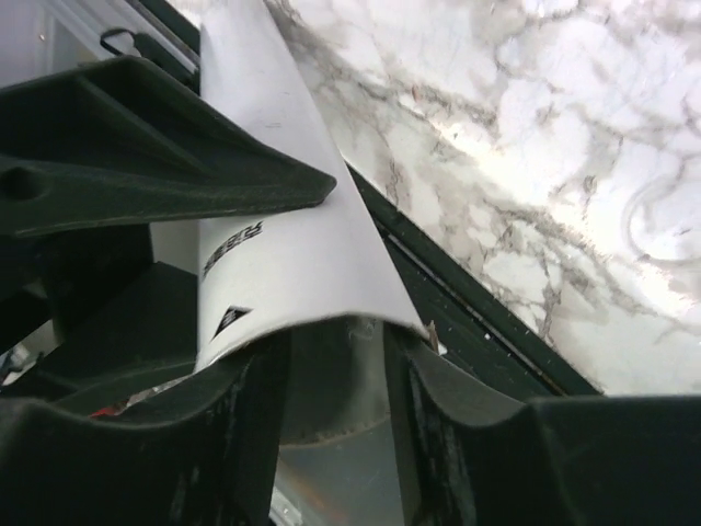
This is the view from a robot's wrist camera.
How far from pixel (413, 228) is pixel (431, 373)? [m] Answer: Roughly 0.333 meters.
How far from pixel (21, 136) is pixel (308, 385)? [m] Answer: Roughly 0.112 meters.
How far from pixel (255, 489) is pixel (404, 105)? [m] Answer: Roughly 0.341 meters.
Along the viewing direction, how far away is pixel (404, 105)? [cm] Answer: Maybe 37.1 centimeters.
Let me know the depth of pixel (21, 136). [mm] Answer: That's 113 millimeters.
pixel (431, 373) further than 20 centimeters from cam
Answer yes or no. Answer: no
